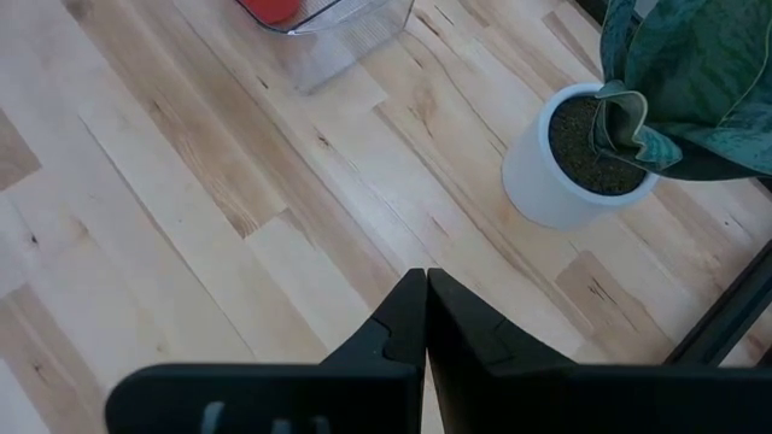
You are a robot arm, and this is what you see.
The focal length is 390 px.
1. With respect to the gripper, is the green plant located on the left or on the right? Reply in plain English.
The green plant? right.
2. Does the robot need to move its hand up or down, as its camera sees things, to point at the green plant? Reply in plain English.
Up, in its own frame.
3. For the next grasp on the white pot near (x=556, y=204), shift left or shift right? Reply in plain English.
right
4. How far forward along the gripper's axis does the white pot sit relative to the gripper's fingertips? Reply in plain English.
Close to 7.2 inches.
5. How far past the fingertips, in the pointing direction, is the green plant? Reply in plain English.
About 4.2 inches.
